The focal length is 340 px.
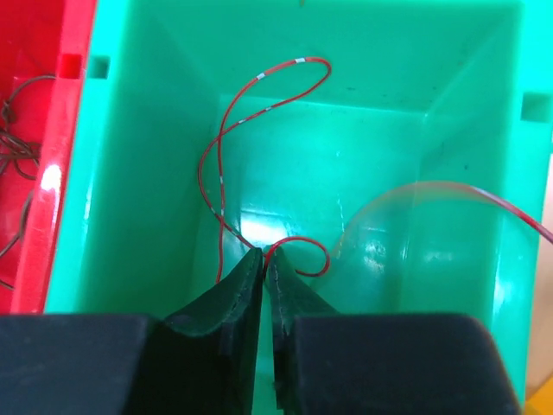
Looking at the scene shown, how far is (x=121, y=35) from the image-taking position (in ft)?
0.296

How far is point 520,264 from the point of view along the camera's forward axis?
2.93 inches

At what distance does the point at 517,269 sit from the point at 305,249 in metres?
0.087

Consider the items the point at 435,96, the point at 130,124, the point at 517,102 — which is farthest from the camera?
the point at 435,96

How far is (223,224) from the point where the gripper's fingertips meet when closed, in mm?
25

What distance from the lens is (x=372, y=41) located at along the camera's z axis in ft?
0.343

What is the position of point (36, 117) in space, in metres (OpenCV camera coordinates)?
(-0.128, -0.049, 0.179)

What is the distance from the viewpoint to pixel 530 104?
7.6 cm

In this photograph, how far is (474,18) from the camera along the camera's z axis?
0.280 feet

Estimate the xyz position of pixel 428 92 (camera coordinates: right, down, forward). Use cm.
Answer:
(5.7, -4.4, 12.8)

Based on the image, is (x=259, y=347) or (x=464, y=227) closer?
(x=259, y=347)

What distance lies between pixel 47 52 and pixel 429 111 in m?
0.186

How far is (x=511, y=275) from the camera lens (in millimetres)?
74

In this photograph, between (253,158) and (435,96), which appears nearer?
(435,96)

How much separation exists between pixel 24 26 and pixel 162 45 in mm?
113

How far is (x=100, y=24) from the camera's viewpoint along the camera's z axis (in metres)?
0.090

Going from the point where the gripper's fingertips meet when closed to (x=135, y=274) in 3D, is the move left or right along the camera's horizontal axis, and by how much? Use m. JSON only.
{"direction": "left", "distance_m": 0.041}

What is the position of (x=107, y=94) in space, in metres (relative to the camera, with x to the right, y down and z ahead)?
(-0.045, -0.031, 0.090)

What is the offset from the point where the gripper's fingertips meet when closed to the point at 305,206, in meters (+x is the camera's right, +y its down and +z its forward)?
(0.018, -0.021, 0.007)

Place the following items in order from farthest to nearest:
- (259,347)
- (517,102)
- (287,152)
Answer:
(287,152)
(517,102)
(259,347)

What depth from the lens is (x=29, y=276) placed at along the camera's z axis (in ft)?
0.297

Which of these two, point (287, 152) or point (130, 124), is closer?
point (130, 124)

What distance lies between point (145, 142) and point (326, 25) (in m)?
0.066

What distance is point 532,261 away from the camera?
0.244 feet

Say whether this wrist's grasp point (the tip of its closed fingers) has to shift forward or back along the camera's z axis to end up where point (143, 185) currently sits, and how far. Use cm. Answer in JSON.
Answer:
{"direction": "back", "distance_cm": 3.9}

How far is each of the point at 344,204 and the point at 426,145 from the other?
0.042m

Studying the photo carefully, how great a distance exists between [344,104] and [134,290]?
0.115 m
